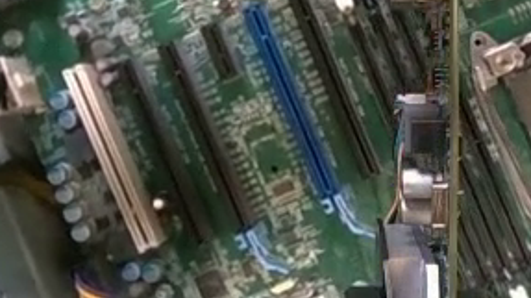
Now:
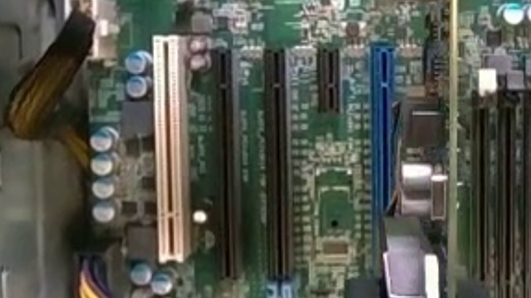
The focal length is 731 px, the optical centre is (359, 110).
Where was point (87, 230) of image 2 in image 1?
[76, 253]
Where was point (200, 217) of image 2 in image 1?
[158, 203]
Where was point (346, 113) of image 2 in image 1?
[247, 74]
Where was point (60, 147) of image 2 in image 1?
[23, 191]
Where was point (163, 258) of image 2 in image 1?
[141, 249]
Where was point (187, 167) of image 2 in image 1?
[136, 170]
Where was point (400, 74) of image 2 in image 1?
[278, 25]
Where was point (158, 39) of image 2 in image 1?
[67, 73]
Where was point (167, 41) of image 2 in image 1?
[75, 71]
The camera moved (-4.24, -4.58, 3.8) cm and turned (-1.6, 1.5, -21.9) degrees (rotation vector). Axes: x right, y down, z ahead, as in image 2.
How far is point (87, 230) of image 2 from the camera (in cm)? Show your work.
Match in image 1: (76, 253)
Lens distortion: small
Without the rotation = (76, 253) rotated by (1.6, -1.5, 21.9) degrees = (26, 114)
Disparity in y = 114 - 230 = -116 px
Pixels from centre = 114 - 110 = 4 px
Depth = (focal length * move down - pixels from centre * move ahead) / disparity = (731 * (-4.58) - 4 * 3.8) / (-116) = (-3347.98 - 15.2) / (-116) = -3363.18 / (-116) = 29.0 cm
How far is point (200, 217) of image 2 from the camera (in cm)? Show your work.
Match in image 1: (158, 203)
Lens distortion: small
Without the rotation = (158, 203) rotated by (1.6, -1.5, 21.9) degrees = (122, 98)
Disparity in y = 98 - 217 = -119 px
Pixels from centre = 98 - 110 = -12 px
Depth = (focal length * move down - pixels from centre * move ahead) / disparity = (731 * (-4.58) - (-12) * 3.8) / (-119) = (-3347.98 - (-45.6)) / (-119) = -3302.38 / (-119) = 27.8 cm
